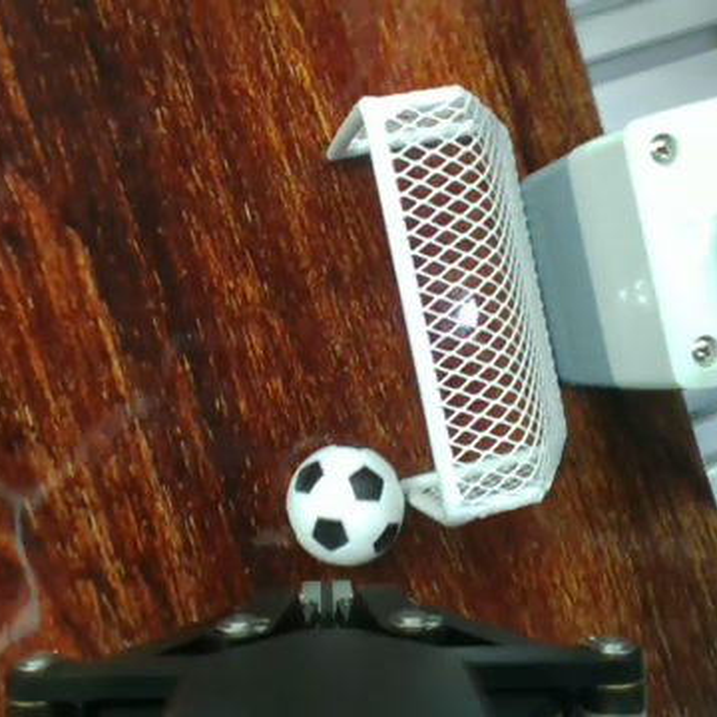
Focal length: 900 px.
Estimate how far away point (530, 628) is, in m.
0.30
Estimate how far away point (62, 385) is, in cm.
27.3
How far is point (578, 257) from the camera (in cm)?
26.5
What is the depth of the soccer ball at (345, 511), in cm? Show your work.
Real size ≈ 3.4 cm
Opposite edges: (345, 447), (345, 564)
Apparent size = 564 - 447 = 117 px
Depth = focal length * real size / apparent size = 900 * 3.4 / 117 = 26.2 cm
